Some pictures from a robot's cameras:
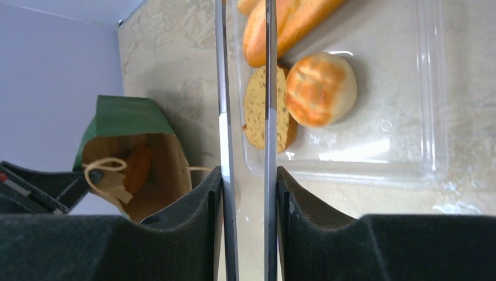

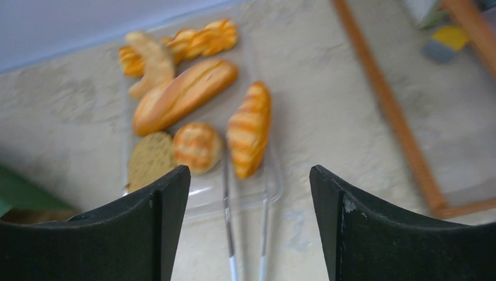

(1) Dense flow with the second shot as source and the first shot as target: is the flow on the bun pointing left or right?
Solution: Right
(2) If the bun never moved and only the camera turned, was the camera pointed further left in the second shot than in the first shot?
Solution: No
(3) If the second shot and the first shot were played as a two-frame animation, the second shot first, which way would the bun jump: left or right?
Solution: Right
